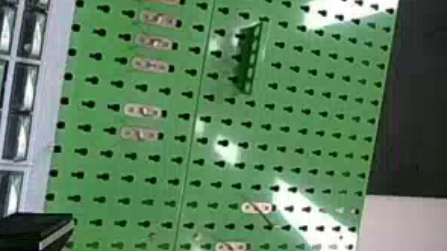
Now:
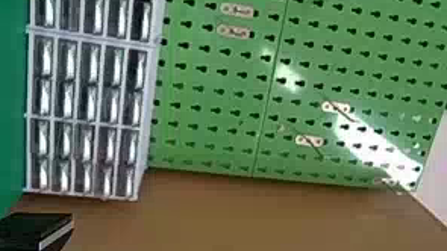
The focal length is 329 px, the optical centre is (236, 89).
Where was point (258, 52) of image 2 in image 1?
[168, 154]
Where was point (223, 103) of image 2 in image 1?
[130, 214]
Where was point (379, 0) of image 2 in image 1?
[290, 96]
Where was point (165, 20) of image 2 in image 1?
[59, 124]
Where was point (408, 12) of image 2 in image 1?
[319, 106]
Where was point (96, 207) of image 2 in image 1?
out of view
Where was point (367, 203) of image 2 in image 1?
out of view
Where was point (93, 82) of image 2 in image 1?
out of view
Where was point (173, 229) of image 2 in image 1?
out of view
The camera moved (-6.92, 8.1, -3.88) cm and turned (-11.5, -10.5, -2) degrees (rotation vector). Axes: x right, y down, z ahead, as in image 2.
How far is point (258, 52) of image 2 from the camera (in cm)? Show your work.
Same point in image 1: (168, 154)
Lens distortion: small
With the camera's turn undone = (168, 154) rotated by (11.5, 10.5, 2) degrees = (229, 85)
Shift in y = 85 - 52 = 33 px
Pixels from centre = 85 - 89 = -4 px
Depth = (focal length × move down - pixels from centre × move ahead) / shift = (329 × 8.1 - (-4) × (-3.88)) / 33 = (2664.9 - 15.52) / 33 = 2649.38 / 33 = 80.3 cm
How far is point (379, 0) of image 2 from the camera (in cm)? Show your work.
Same point in image 1: (290, 96)
Lens distortion: small
With the camera's turn undone = (290, 96) rotated by (11.5, 10.5, 2) degrees = (357, 31)
Shift in y = 31 - 0 = 31 px
Pixels from centre = 31 - 89 = -58 px
Depth = (focal length × move down - pixels from centre × move ahead) / shift = (329 × 8.1 - (-58) × (-3.88)) / 31 = (2664.9 - 225.04) / 31 = 2439.86 / 31 = 78.7 cm
